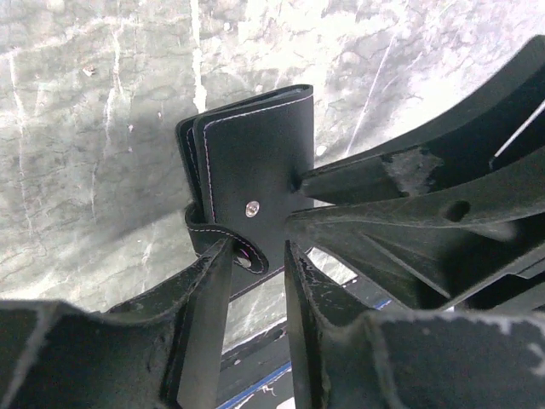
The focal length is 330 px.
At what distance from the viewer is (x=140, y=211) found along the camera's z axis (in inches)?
6.13

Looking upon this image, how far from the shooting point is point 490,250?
4.90 inches

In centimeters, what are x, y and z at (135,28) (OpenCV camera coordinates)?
(-5.1, -6.7, 12.5)

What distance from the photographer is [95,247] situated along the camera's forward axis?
0.149 metres

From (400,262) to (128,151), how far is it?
127 millimetres

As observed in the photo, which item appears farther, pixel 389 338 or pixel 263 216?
pixel 263 216

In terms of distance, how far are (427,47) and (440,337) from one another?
0.871 feet

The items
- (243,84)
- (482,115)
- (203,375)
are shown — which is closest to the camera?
(203,375)

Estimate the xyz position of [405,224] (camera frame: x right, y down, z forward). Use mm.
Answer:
(51, 7, 128)

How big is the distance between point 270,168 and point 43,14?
0.340 ft

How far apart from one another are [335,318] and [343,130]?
0.176 meters

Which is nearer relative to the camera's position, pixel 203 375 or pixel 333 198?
pixel 203 375

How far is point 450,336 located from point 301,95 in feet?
0.487

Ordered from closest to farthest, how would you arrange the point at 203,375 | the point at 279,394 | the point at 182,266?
the point at 203,375 < the point at 182,266 < the point at 279,394

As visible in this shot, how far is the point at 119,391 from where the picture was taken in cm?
4.5

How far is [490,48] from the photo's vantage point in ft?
0.988

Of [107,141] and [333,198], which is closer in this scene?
[107,141]

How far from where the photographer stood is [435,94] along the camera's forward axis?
0.898ft

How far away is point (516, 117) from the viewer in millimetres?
128

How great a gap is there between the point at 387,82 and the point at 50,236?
21.8 cm

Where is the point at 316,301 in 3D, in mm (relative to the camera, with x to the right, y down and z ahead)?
(10, 21, 75)

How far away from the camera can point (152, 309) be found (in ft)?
0.247

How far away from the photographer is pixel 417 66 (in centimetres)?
24.3
